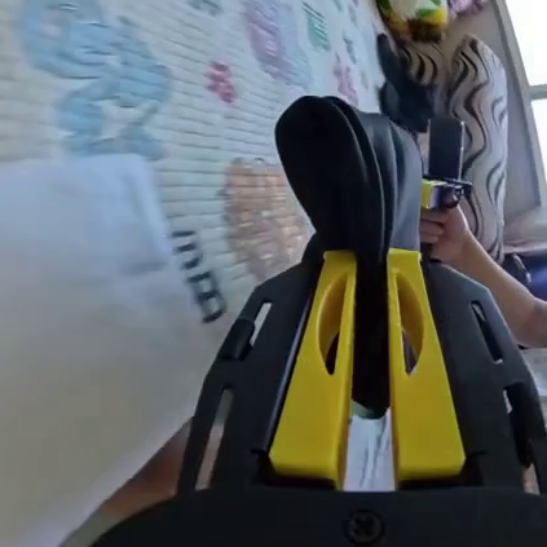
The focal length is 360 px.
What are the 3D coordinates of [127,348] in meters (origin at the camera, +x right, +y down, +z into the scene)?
(-0.099, 0.050, 0.238)

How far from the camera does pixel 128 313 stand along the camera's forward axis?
0.242 metres

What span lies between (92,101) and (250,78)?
0.817 feet

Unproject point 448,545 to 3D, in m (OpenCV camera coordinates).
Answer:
(0.023, 0.042, 0.042)

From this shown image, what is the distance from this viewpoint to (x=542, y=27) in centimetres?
142.1

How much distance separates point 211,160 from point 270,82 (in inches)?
8.09

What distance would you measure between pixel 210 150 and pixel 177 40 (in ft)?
0.401

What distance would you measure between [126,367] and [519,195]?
6.486 ft

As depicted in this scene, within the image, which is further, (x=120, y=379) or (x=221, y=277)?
(x=221, y=277)

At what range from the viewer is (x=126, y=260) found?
246 mm

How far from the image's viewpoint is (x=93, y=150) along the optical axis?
0.808ft

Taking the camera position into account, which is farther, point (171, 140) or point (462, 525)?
point (171, 140)

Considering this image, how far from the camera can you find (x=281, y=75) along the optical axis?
1.679 ft

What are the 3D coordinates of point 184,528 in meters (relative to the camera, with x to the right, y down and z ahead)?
(-0.017, 0.042, 0.053)

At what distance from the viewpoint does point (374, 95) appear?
37.41 inches

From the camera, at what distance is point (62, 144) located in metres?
0.228

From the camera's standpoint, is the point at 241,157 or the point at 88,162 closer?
the point at 88,162

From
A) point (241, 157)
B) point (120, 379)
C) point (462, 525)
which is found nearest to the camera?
point (462, 525)

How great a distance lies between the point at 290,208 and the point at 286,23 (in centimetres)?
34.3

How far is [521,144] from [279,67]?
1.679 metres

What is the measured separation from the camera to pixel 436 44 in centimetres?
142.2

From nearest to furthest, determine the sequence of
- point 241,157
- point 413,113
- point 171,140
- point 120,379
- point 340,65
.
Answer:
point 120,379 → point 171,140 → point 241,157 → point 340,65 → point 413,113

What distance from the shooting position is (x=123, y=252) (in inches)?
9.62
